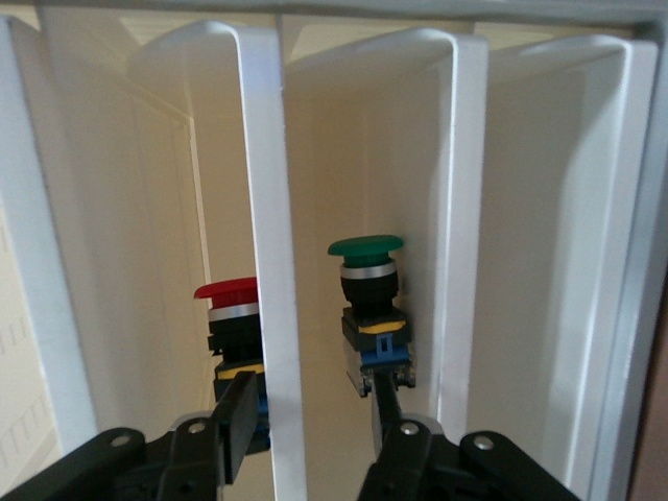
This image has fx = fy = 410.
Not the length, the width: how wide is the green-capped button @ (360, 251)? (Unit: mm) It's about 16 millimetres across.
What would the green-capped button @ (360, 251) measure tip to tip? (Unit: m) Somewhere around 0.032 metres.
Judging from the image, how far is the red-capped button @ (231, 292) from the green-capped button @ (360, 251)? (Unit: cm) Best guess: 6.5 centimetres.
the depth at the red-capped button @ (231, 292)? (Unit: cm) Close to 19.0 centimetres.
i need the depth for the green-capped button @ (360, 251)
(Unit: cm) Looks like 19.9 centimetres.
